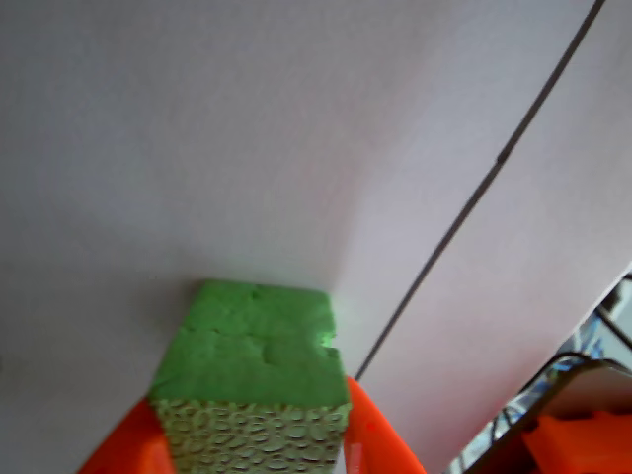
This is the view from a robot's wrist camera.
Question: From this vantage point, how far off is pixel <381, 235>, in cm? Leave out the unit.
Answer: 10.8

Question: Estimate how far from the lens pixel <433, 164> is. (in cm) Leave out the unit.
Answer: 9.8

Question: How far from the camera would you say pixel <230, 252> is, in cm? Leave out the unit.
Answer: 10.8

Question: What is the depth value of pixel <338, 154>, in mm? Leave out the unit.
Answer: 95

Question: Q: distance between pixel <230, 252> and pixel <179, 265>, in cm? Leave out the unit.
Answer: 1.7

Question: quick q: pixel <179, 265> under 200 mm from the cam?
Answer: Yes

